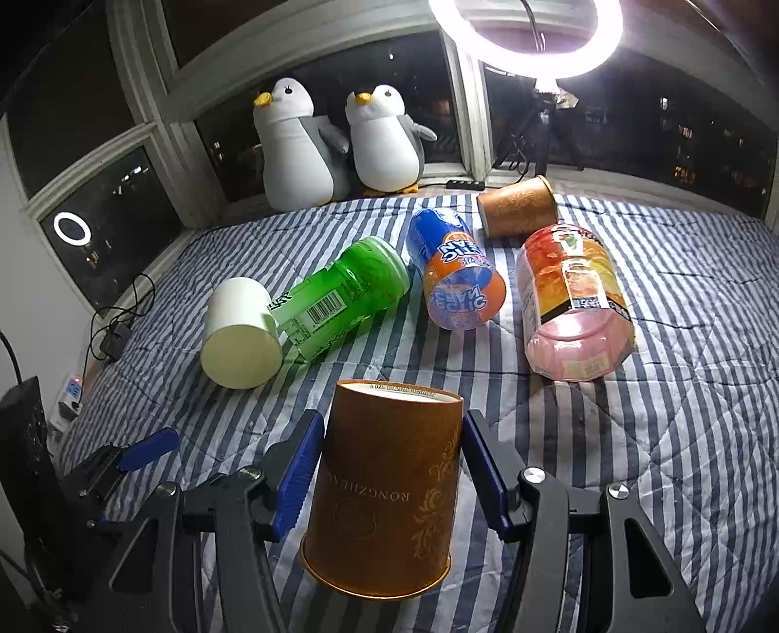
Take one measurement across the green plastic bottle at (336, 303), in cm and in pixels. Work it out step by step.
Actual size ~ 5.9 cm
Edge pixels: (315, 271), (353, 328)
Size in the image = sqrt((353 - 315)**2 + (328 - 271)**2) = 69 px
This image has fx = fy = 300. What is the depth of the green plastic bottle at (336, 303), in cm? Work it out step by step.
Distance = focal length * actual size / size in the image = 300 * 5.9 / 69 = 25.7 cm
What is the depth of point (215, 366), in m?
0.226
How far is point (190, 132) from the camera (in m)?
0.513
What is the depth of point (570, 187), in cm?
40.5
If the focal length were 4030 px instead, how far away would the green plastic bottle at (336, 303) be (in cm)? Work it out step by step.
Distance = focal length * actual size / size in the image = 4030 * 5.9 / 69 = 344.6 cm
